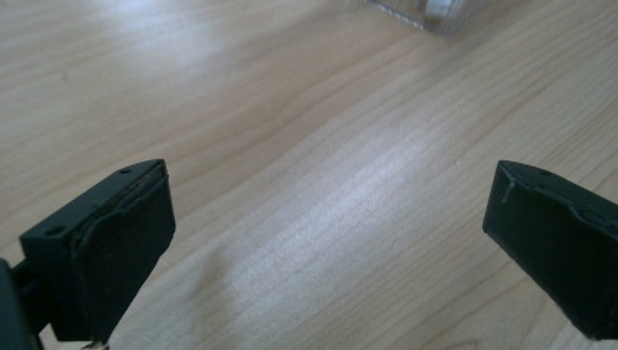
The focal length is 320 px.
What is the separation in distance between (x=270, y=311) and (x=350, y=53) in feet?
0.47

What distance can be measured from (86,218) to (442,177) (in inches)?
5.19

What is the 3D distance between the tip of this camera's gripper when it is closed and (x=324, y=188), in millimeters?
26

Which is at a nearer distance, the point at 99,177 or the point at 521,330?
the point at 521,330

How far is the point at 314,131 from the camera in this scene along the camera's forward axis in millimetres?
153

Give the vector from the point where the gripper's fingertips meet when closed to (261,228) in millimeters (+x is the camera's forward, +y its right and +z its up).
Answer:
(17, -29, -15)

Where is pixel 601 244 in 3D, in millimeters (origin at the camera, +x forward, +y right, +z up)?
(60, 57, -13)

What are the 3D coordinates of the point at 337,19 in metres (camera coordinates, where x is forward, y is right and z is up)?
(0.196, 0.019, 0.097)

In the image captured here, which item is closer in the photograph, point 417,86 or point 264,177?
point 264,177

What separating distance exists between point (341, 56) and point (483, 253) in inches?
4.88

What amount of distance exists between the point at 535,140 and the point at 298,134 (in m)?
0.12

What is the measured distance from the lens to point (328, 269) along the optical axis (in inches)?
4.77

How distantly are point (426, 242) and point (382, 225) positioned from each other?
0.02m

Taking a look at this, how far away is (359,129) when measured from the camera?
15.4 cm

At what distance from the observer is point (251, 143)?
14.9 centimetres

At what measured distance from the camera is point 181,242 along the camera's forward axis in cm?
12.5

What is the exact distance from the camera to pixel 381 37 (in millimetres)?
189

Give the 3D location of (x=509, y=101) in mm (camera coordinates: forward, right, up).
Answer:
(166, 107, 39)

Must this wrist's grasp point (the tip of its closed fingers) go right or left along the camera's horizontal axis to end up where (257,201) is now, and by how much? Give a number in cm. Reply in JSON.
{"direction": "left", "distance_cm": 3.2}

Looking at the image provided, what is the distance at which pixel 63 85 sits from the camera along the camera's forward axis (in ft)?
0.54

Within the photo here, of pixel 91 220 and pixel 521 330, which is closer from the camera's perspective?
pixel 91 220

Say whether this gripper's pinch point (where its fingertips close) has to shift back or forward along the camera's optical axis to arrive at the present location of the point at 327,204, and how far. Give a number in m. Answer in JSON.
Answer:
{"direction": "forward", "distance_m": 0.022}

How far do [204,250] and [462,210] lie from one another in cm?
10.8

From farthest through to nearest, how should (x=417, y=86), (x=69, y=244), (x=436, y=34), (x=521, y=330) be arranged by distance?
(x=436, y=34) → (x=417, y=86) → (x=521, y=330) → (x=69, y=244)

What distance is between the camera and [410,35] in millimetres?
190

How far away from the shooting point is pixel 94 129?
0.15 meters

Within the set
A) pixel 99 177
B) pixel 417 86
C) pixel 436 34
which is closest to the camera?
pixel 99 177
